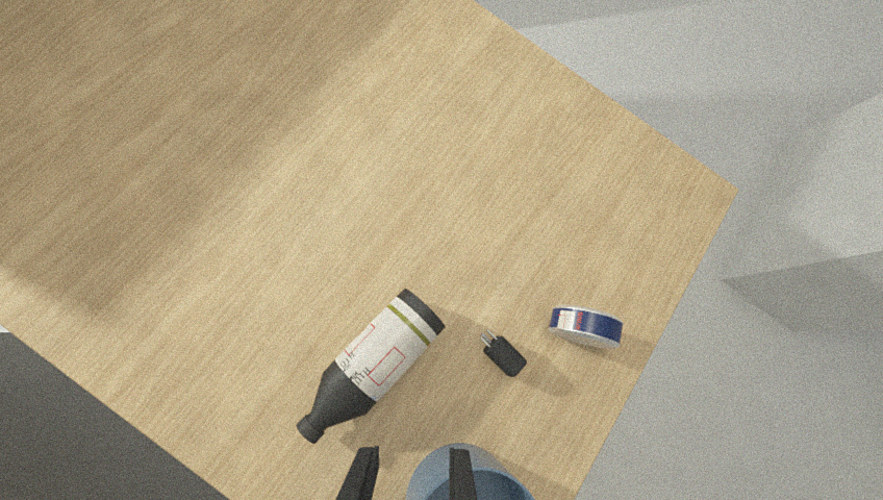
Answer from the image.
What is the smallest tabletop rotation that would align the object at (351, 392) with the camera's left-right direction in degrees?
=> 47°
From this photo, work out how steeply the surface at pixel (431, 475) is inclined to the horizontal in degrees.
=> 89°
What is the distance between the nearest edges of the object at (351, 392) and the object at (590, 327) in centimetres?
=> 13 cm
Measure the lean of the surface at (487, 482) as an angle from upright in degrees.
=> 90°
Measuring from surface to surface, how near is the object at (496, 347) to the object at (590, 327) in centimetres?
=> 5 cm
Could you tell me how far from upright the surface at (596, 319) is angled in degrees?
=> 79°
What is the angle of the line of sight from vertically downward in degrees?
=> 15°
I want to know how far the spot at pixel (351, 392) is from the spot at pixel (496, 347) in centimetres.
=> 18 cm
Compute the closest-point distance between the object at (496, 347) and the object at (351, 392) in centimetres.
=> 5 cm
